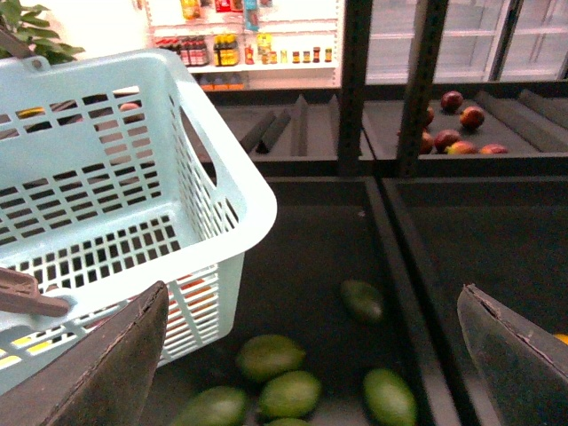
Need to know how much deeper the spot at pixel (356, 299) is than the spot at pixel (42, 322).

Approximately 406 millimetres

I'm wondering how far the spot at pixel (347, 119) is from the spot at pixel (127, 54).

Approximately 501 millimetres

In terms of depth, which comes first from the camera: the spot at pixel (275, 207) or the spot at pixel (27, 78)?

The spot at pixel (275, 207)

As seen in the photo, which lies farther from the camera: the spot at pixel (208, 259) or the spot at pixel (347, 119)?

The spot at pixel (347, 119)

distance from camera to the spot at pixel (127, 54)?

Approximately 353 millimetres

